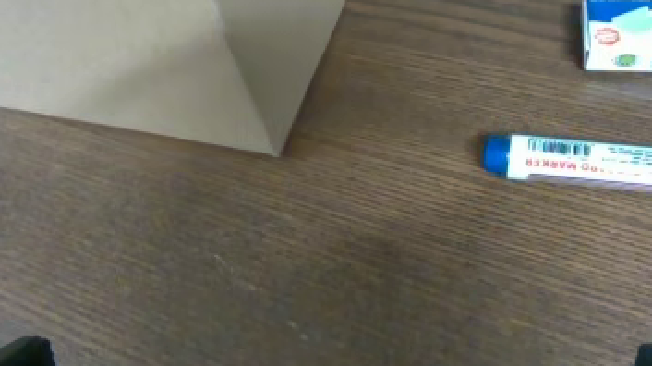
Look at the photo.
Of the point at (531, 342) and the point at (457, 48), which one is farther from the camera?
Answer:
the point at (457, 48)
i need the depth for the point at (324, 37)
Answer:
about 25.7 cm
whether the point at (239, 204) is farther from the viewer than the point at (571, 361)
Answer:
yes
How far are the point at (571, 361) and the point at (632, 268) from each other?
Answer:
about 3.7 cm
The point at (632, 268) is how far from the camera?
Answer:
about 19.2 cm
